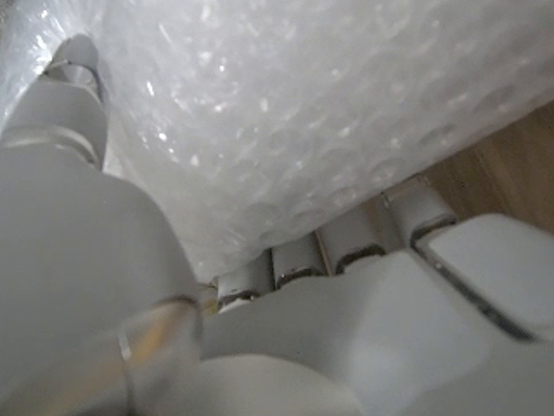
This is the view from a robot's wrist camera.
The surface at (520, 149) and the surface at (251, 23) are 15 centimeters apart.
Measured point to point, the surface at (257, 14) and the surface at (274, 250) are 6 centimeters apart.
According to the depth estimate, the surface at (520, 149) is 18 centimeters from the camera.
